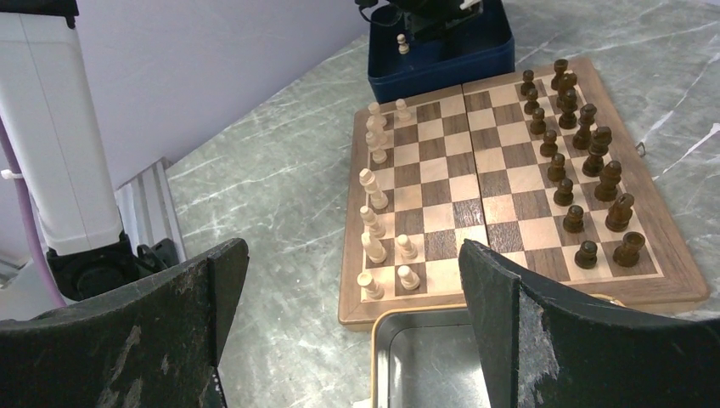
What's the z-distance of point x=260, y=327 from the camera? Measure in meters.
about 0.392 m

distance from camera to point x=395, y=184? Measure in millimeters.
about 408 mm

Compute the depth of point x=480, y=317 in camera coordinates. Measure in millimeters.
about 122 mm

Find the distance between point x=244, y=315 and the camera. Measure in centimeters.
about 40.7 cm

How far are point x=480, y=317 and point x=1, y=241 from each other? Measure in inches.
about 30.6 in

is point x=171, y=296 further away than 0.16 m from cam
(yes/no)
no

